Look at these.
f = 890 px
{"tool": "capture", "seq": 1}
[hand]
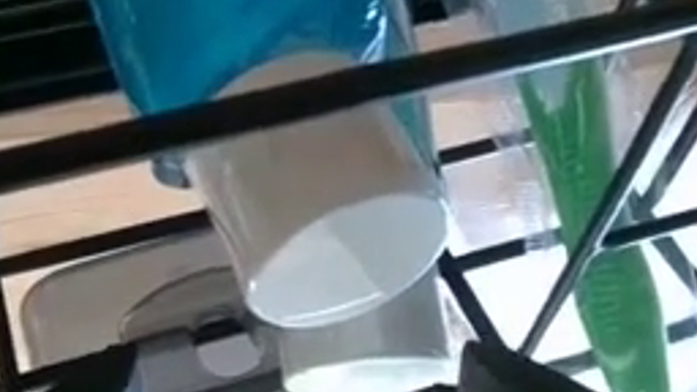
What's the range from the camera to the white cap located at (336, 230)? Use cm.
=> 8.5 cm
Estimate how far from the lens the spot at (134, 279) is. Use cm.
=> 13.7 cm
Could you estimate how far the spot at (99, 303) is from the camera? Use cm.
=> 13.7 cm
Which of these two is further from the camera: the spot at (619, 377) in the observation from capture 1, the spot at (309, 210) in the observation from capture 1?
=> the spot at (619, 377) in the observation from capture 1
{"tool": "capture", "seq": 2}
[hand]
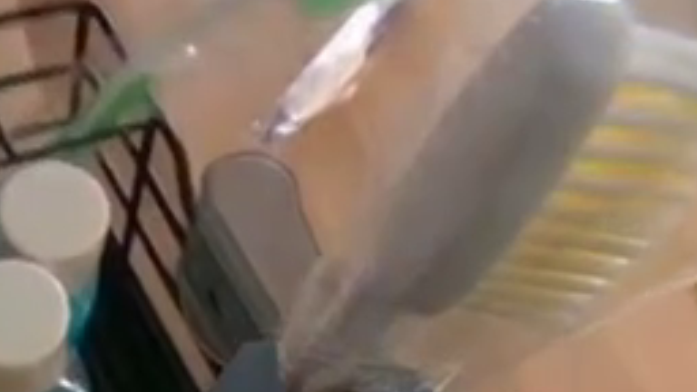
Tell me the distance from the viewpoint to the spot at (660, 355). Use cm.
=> 33.4 cm
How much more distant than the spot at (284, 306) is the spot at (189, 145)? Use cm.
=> 13.3 cm
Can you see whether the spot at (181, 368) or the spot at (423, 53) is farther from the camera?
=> the spot at (423, 53)
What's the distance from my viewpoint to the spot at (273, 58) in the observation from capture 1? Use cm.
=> 9.6 cm
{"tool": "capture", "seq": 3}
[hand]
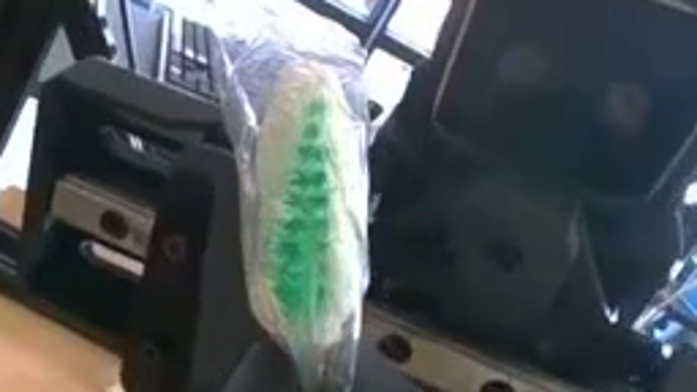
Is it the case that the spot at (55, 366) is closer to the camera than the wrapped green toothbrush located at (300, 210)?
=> no
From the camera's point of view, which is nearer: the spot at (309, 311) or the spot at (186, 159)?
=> the spot at (309, 311)
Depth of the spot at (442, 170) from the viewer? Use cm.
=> 17.5 cm
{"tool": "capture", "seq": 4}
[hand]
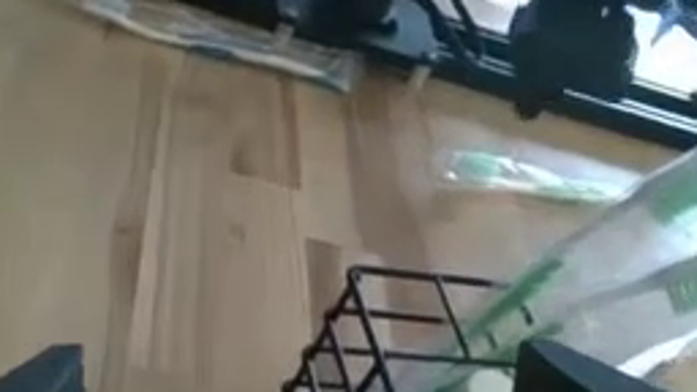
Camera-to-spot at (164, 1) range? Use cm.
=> 61.9 cm
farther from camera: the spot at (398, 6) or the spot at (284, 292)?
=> the spot at (398, 6)
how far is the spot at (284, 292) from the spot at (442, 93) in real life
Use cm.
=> 27.9 cm
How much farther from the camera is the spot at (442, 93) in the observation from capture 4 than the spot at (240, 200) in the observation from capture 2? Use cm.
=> 47.4 cm
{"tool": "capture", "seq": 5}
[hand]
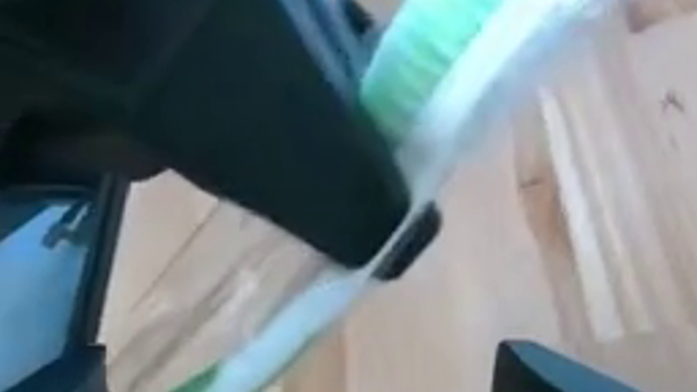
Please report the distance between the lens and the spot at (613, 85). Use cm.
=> 39.8 cm
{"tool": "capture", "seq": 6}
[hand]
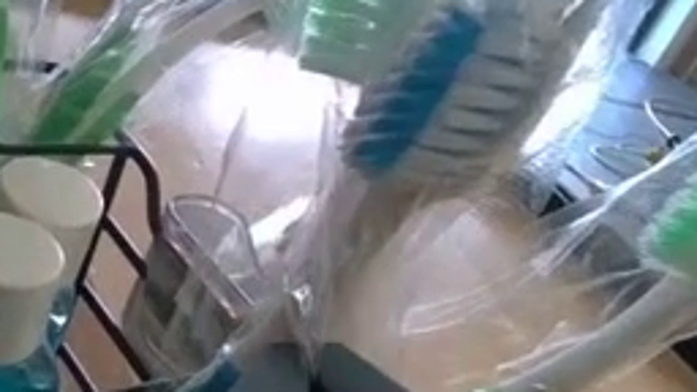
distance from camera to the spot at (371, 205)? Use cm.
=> 11.2 cm
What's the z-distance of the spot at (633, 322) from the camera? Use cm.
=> 11.9 cm
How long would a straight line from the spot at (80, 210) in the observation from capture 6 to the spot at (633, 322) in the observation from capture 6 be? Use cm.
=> 10.8 cm
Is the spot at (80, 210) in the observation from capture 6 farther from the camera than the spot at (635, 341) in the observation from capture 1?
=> yes
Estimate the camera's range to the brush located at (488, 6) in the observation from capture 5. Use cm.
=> 11.0 cm
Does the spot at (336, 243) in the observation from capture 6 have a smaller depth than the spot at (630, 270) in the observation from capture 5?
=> yes
